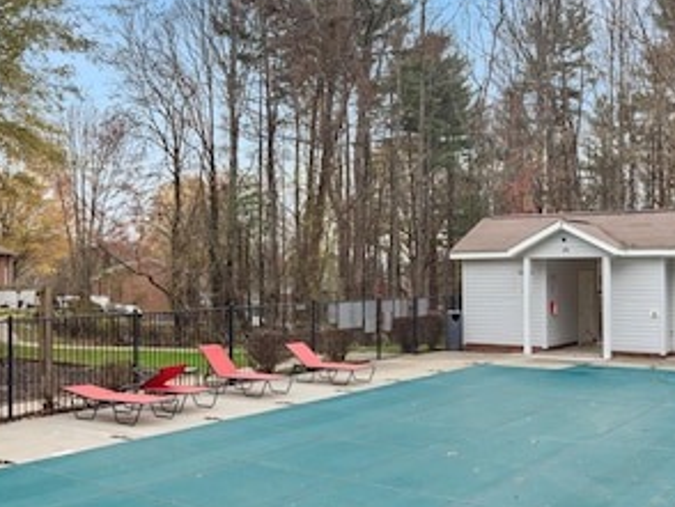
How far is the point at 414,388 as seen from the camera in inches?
545

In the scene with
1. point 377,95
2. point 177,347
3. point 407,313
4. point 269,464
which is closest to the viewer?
point 269,464

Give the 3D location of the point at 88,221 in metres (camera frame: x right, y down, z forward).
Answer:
(-10.82, -1.34, 34.15)

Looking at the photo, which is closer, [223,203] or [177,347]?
[177,347]

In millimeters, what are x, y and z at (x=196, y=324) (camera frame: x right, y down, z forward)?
(-3822, 1981, 20969)

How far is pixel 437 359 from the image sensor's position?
1879 centimetres

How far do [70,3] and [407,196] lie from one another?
1313 centimetres

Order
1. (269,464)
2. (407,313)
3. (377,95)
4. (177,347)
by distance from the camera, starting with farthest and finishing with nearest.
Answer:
1. (377,95)
2. (407,313)
3. (177,347)
4. (269,464)

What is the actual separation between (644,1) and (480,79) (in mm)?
6154

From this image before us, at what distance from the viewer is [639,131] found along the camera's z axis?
25.5 m

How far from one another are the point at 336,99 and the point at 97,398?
1475 centimetres

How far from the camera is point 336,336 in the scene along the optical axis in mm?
17719

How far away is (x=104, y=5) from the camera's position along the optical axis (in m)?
22.2

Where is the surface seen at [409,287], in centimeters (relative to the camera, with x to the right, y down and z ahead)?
(287, 138, 2943)

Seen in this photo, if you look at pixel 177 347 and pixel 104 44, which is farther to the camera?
pixel 104 44

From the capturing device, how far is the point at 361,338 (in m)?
20.3

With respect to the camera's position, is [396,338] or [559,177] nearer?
[396,338]

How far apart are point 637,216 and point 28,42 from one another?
17.7m

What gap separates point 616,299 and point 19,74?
1793 cm

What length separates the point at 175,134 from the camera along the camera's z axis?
29.0 m

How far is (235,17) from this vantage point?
26839mm

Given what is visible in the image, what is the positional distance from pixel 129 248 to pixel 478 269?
20.3 metres

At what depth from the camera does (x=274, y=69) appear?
86.7ft
